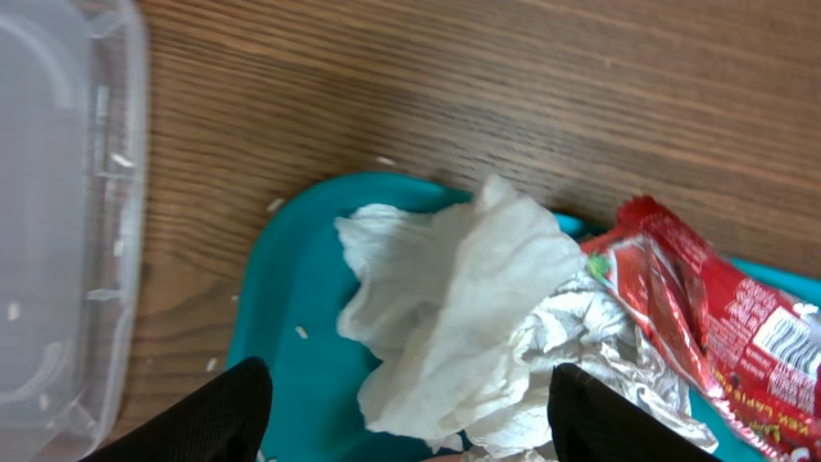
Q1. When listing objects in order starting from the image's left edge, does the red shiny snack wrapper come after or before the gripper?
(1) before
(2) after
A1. 2

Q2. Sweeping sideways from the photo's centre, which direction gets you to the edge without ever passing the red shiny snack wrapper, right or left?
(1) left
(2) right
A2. 1

